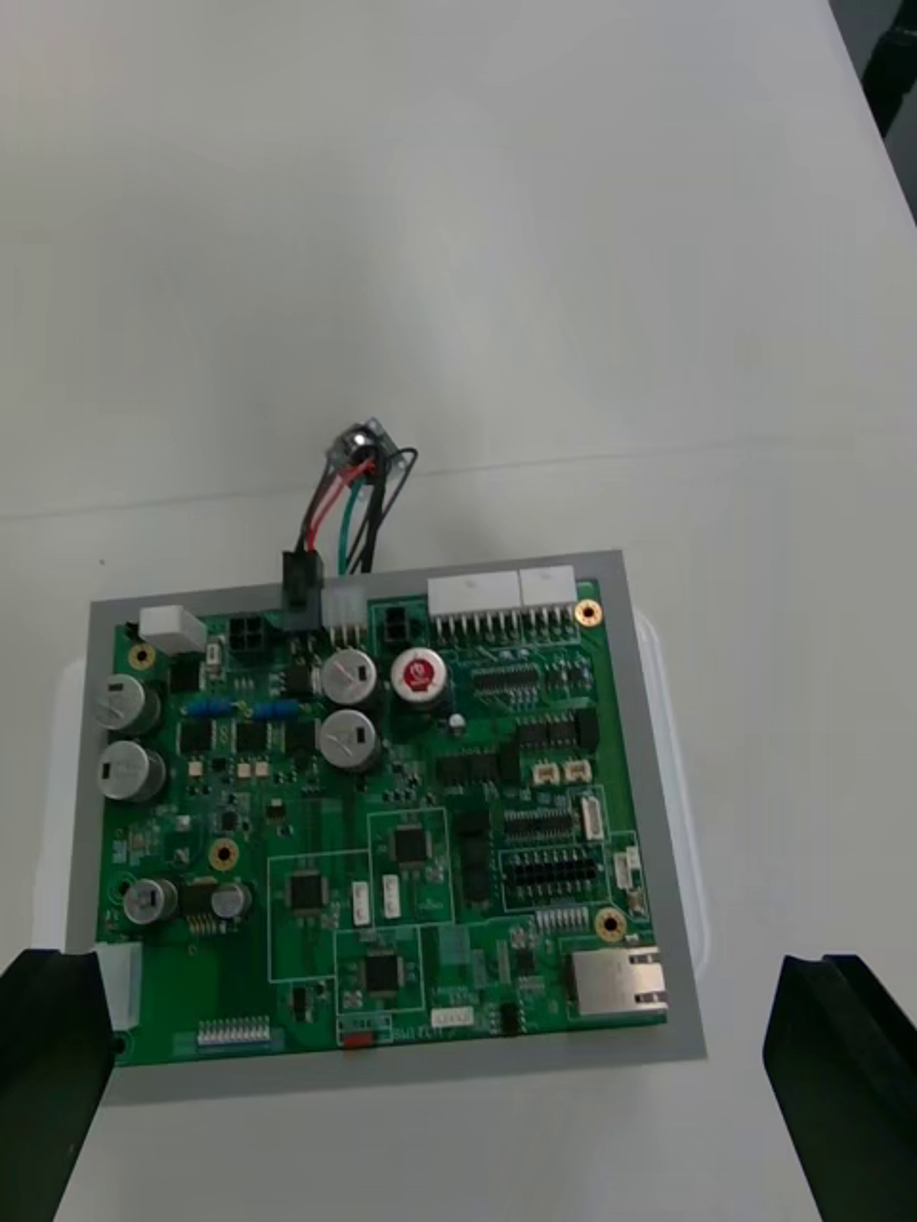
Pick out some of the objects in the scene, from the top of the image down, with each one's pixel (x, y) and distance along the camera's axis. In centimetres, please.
1. green circuit board: [482, 875]; 23.2 cm
2. gray rectangular tray: [681, 1037]; 21.8 cm

